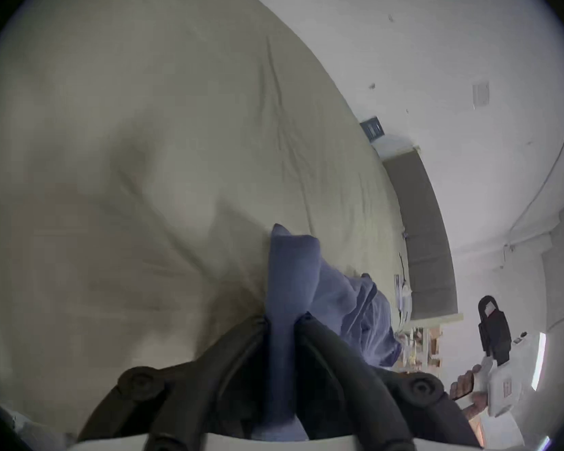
(1) is the camera less than 2m away from the spot at x=375, y=163
Solution: Yes
(2) If I drew a straight line from the spot at x=434, y=227 to the spot at x=141, y=153, how long would it be in m? Just the number.
Solution: 1.283
(3) Where along the depth axis is the spot at x=141, y=153, counting from the camera in m? Just the number.
Solution: 0.095
(4) camera to the spot at x=372, y=163 distance pls
[m] Just the number.
Solution: 0.796
(5) I'm wondering how far the spot at x=388, y=141 is from the spot at x=375, y=163. [m] Just the number.
Solution: 0.511
(6) What's the camera depth reading for the spot at x=388, y=141 in m? Just the number.
Solution: 1.198
(7) Is distance camera to the spot at x=356, y=82 smaller than 0.6m?
Solution: No
